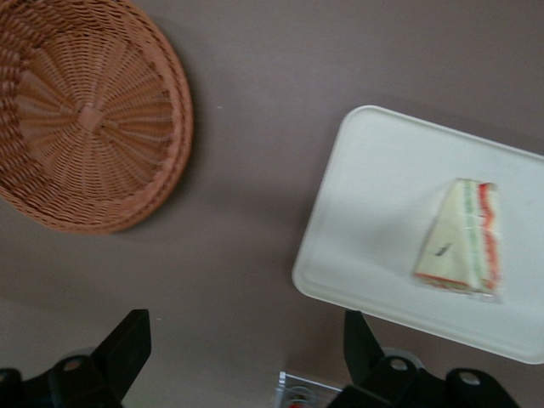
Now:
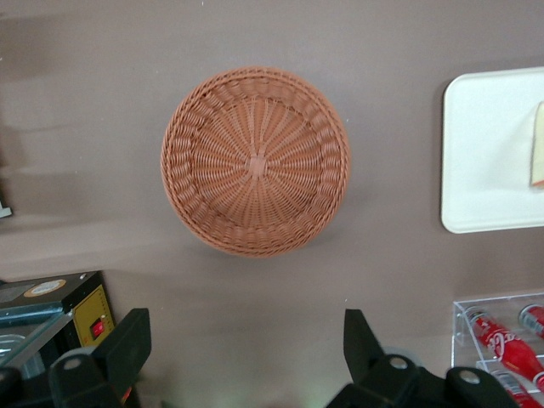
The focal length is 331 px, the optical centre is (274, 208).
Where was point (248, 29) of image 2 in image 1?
out of view
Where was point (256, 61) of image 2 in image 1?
out of view
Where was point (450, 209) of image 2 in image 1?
[309, 264]
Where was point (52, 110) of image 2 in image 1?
out of view
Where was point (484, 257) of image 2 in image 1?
[332, 335]
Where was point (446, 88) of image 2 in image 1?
[348, 113]
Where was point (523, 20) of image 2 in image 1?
[469, 68]
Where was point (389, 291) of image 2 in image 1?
[210, 330]
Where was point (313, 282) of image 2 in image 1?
[125, 283]
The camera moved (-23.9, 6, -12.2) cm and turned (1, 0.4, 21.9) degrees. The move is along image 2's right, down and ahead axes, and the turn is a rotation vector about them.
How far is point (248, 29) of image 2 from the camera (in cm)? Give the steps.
Match in image 1: out of view, so can't triangulate
Depth by eye ≈ 51.9 cm
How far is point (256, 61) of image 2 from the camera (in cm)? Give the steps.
Match in image 1: out of view, so can't triangulate
Depth by eye ≈ 52.9 cm
